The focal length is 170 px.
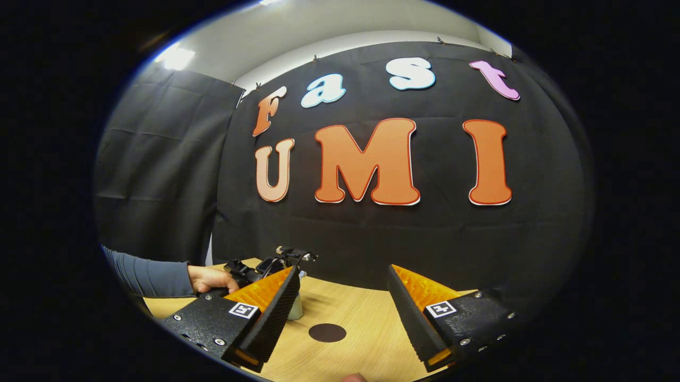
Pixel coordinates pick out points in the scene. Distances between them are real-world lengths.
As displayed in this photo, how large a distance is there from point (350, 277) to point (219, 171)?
1033mm

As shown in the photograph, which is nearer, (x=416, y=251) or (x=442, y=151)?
(x=442, y=151)

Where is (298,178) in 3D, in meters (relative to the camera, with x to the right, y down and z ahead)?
(-0.176, -0.082, 0.659)

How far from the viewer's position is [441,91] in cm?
39.8

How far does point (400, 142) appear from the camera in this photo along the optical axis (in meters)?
0.465

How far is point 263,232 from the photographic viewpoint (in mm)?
777

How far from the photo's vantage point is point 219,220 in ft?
2.813

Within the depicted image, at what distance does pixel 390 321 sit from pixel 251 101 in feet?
4.911

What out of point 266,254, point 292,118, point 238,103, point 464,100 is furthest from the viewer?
point 238,103

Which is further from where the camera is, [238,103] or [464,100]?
[238,103]

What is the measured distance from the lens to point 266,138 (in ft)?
2.539

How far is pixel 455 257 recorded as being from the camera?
0.414 meters

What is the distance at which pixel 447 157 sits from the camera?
16.14 inches

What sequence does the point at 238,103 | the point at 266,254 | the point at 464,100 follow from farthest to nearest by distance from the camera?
the point at 238,103 > the point at 266,254 > the point at 464,100

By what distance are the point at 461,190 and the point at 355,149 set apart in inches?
14.15

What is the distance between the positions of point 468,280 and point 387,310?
29.6 cm

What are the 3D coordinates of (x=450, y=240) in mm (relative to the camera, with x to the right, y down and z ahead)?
(323, 149, 419)

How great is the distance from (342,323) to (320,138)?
701mm

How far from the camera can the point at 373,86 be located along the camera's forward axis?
51.1cm

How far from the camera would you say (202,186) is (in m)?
0.774

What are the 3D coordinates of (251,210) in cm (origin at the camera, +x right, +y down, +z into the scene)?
(-48.8, 8.7, 82.1)

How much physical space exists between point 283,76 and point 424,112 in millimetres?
927

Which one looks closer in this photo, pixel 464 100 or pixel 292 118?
pixel 464 100
